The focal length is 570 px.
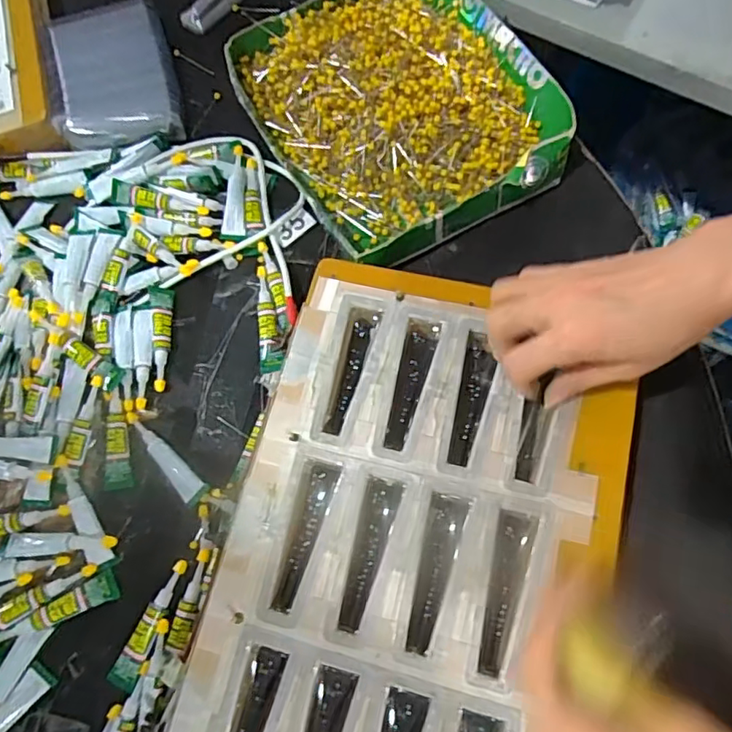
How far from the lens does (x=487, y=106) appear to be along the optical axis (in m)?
0.467

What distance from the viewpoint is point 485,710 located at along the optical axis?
0.305 meters

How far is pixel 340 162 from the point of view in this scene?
473 millimetres

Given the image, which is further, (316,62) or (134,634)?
(316,62)

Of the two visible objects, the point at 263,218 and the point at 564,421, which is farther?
the point at 263,218

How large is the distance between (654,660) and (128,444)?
1.146ft

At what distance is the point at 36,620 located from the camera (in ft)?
1.195

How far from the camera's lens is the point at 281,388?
377 mm

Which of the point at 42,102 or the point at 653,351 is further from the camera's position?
the point at 42,102

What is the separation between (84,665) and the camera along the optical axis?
14.32 inches

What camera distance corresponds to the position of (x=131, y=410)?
0.414 m

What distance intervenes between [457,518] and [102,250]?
33.9cm

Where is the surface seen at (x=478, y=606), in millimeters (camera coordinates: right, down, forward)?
(65, 140, 326)

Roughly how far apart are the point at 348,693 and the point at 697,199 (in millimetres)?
767

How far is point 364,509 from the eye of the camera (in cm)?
34.9

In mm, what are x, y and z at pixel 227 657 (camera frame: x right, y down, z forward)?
(-81, 170, 324)

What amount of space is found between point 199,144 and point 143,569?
349 millimetres

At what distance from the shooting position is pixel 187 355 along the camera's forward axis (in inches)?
17.14

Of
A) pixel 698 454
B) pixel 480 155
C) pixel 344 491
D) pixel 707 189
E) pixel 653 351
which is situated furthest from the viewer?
pixel 707 189

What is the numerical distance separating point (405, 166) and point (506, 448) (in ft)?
0.806

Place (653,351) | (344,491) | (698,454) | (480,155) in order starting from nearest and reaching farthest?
(653,351) < (344,491) < (698,454) < (480,155)

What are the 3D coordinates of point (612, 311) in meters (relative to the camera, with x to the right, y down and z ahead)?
(0.128, -0.028, 0.296)

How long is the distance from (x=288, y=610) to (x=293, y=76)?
42.2 cm
